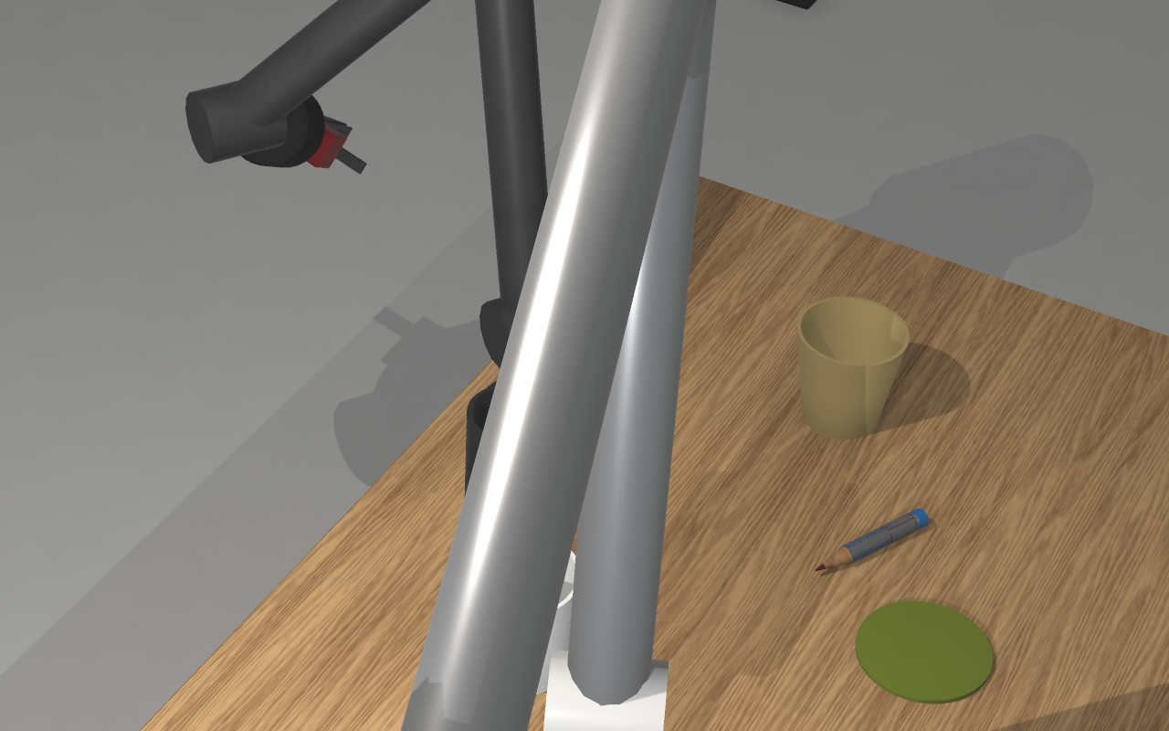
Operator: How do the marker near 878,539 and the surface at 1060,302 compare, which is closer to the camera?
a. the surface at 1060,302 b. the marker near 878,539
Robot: b. the marker near 878,539
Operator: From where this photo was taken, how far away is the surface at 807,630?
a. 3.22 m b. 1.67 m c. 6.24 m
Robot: b. 1.67 m
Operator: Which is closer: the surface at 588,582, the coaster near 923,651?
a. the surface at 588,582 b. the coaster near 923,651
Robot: a. the surface at 588,582
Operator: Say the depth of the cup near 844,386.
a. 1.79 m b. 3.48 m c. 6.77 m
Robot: a. 1.79 m
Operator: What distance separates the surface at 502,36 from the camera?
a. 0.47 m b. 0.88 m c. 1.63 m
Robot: c. 1.63 m
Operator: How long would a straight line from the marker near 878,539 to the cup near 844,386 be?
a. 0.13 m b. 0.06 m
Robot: a. 0.13 m
